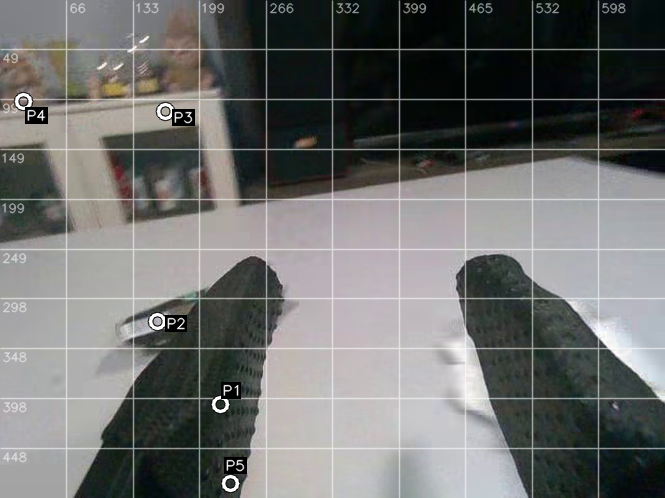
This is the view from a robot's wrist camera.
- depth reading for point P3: 103.2 centimetres
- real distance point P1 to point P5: 1.5 centimetres
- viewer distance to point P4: 116.7 centimetres
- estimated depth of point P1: 6.5 centimetres
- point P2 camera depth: 32.0 centimetres
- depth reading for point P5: 7.0 centimetres
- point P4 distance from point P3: 47.6 centimetres
